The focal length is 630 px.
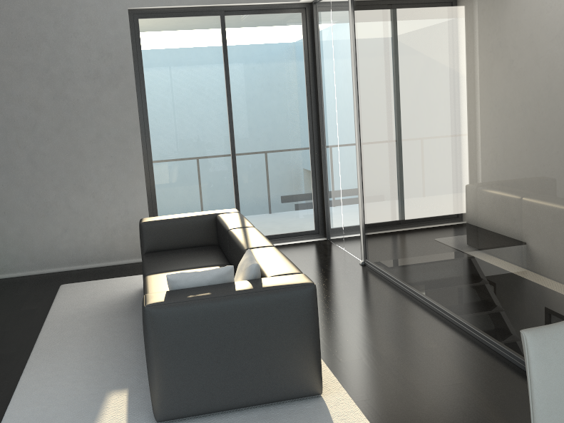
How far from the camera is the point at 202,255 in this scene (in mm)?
5329

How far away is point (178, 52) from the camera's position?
22.4 feet

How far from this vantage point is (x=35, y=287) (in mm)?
6211

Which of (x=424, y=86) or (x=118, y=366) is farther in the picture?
(x=424, y=86)

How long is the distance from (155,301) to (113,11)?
4.28m

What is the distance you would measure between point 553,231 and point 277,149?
4315 millimetres

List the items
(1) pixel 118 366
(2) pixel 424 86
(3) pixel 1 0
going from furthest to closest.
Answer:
1. (3) pixel 1 0
2. (2) pixel 424 86
3. (1) pixel 118 366

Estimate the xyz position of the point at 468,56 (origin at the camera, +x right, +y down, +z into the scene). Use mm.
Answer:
(1151, -957, 3898)

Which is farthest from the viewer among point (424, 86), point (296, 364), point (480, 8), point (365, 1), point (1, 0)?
point (1, 0)

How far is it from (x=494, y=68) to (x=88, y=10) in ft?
14.6

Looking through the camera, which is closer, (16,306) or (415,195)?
(415,195)

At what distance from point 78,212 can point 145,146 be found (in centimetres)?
100

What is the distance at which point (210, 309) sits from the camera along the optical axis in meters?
3.26

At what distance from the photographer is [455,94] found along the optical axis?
13.4ft

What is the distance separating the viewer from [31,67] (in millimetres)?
6414

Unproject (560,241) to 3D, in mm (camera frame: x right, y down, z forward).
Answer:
(1415, 152, 3229)

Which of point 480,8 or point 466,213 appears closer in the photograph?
point 480,8

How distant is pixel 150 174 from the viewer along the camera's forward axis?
22.8 feet

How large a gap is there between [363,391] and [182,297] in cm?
115

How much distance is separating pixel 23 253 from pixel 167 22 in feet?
9.51

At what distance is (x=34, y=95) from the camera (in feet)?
21.2

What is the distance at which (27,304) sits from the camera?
5.66 metres

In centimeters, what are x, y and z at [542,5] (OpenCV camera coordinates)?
(130, -103, 315)
